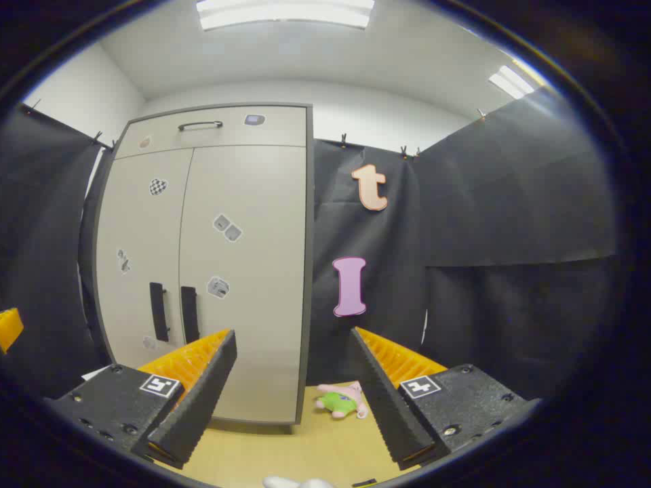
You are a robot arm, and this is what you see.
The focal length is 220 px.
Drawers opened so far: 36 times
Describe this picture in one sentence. A two-fingered gripper with orange and black jaws faces a tall light-coloured cabinet with stickers on it, beside black cloth hung with letter shapes and a small pink and green plush toy.
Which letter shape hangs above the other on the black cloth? The "t" is above the "I".
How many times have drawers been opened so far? Drawers have been opened 36 times so far.
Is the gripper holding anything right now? No, its jaws are open and nothing is between them.
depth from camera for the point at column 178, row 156 About 37.9cm.
